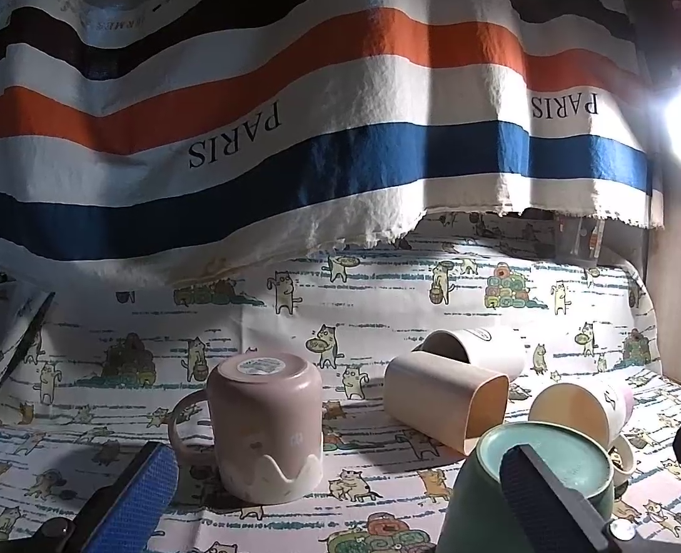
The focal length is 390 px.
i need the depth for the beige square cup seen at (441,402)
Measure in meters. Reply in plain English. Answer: The estimated depth of the beige square cup seen at (441,402) from the camera is 0.299 metres.
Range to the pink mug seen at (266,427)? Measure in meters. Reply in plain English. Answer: The photo places the pink mug seen at (266,427) at a depth of 0.224 metres.
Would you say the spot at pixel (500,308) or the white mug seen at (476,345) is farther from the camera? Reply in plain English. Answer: In this photo, of the spot at pixel (500,308) and the white mug seen at (476,345), the more distant one is the spot at pixel (500,308).
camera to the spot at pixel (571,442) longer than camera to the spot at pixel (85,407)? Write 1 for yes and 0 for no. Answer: 0
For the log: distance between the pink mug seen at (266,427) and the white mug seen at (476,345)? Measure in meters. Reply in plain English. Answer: The segment joining the pink mug seen at (266,427) and the white mug seen at (476,345) has a length of 0.248 metres.
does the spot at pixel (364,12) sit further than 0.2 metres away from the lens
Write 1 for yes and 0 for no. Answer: 1
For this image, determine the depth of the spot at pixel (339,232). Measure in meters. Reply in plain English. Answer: In camera coordinates, the spot at pixel (339,232) has a depth of 0.359 metres.
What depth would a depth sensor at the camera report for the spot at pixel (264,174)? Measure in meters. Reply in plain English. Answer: The estimated depth of the spot at pixel (264,174) from the camera is 0.364 metres.
